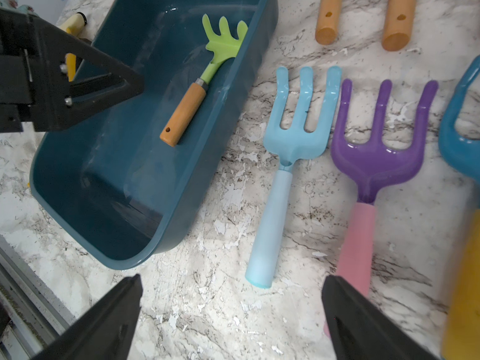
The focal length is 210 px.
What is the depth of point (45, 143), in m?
0.277
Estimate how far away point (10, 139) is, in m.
0.460
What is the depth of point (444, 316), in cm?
15.3
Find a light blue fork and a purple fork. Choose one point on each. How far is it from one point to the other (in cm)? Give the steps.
Light blue fork: at (275, 195), depth ≈ 20.1 cm
Purple fork: at (375, 160), depth ≈ 18.6 cm
Gap across the image ≈ 9.0 cm
Depth gap = 20.1 - 18.6 = 1.5 cm
Distance = √(gap across the image² + depth gap²) = √(9.0² + 1.5²) = 9.1 cm
